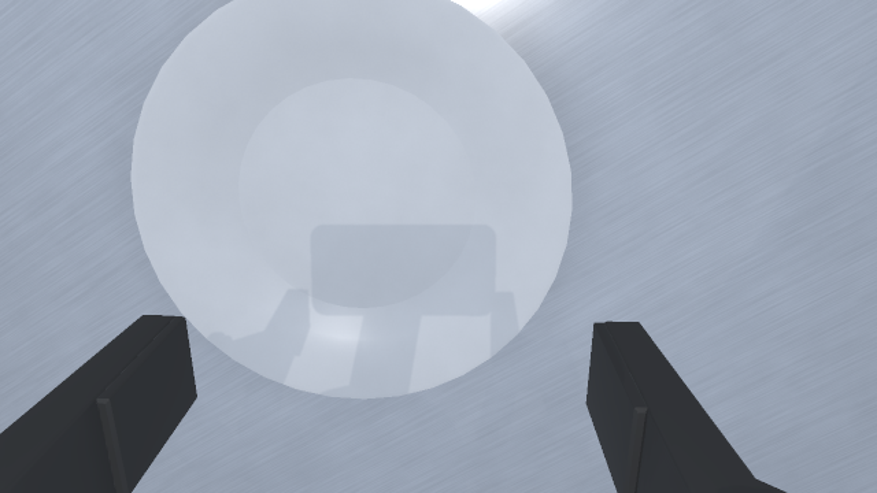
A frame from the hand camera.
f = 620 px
Quick sanity check: is the plate located at (351, 191) closer than 0.1 metres to the end effector tips?
Nope.
Quick sanity check: is point (721, 177) closer than 0.14 metres to the end effector tips?
Nope.
Quick sanity check: is point (250, 34) closer than 0.1 metres to the end effector tips?
Nope.
Quick sanity check: is point (784, 73) closer than 0.6 metres to the end effector tips?
Yep.
